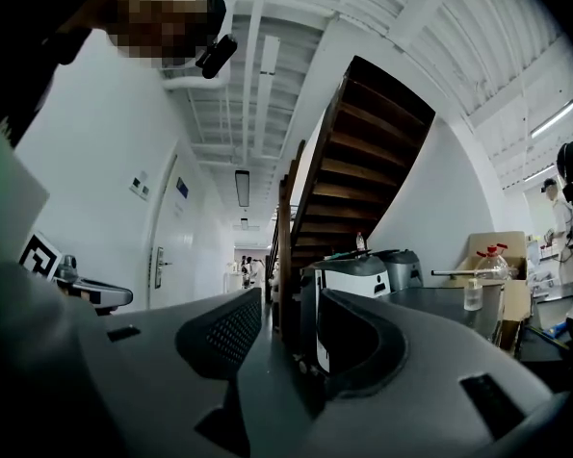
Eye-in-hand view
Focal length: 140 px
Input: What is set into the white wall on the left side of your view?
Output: A white door
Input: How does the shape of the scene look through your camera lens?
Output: Wide-angle, with curved fisheye distortion
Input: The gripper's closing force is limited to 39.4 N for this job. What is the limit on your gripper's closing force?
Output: My gripper's closing force is limited to 39.4 N.
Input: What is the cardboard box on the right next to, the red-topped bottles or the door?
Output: The cardboard box is next to the red-topped bottles.
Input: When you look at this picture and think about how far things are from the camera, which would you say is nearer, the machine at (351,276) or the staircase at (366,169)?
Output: machine
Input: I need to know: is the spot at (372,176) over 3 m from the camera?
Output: no
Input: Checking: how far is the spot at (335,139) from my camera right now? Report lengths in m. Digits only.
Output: 1.14
